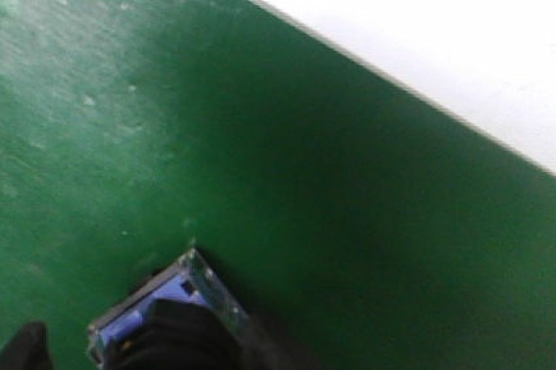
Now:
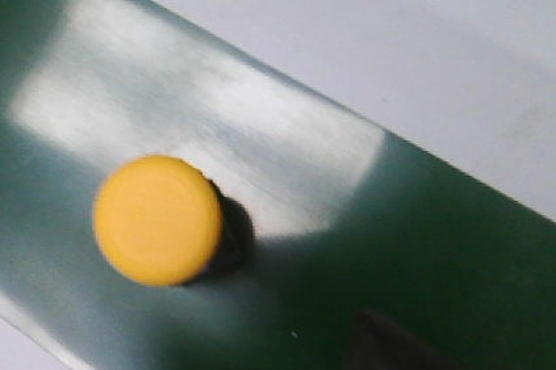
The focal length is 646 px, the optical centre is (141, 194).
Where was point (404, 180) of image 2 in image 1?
[439, 182]
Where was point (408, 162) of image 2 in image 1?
[448, 152]
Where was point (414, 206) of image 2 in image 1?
[452, 223]
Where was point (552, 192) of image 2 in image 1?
out of view
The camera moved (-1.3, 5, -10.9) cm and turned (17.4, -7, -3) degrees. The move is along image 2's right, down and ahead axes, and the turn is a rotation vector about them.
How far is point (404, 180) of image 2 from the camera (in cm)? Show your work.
Same point in image 1: (439, 182)
Lens distortion: small
With the camera's turn undone = (439, 182) rotated by (-17.4, 7, 3) degrees = (554, 410)
Shift in y = 410 - 180 = 230 px
Pixels from centre = 410 - 194 = 216 px
Depth = (focal length * move down - pixels from centre * move ahead) / shift = (646 * 5 - 216 * (-10.9)) / 230 = (3230 - (-2354.4)) / 230 = 5584.4 / 230 = 24.3 cm
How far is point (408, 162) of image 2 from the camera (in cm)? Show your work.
Same point in image 1: (448, 152)
Lens distortion: small
With the camera's turn undone = (448, 152) rotated by (-17.4, 7, 3) degrees = (560, 376)
Shift in y = 376 - 162 = 214 px
Pixels from centre = 376 - 194 = 182 px
Depth = (focal length * move down - pixels from centre * move ahead) / shift = (646 * 5 - 182 * (-10.9)) / 214 = (3230 - (-1983.8)) / 214 = 5213.8 / 214 = 24.4 cm
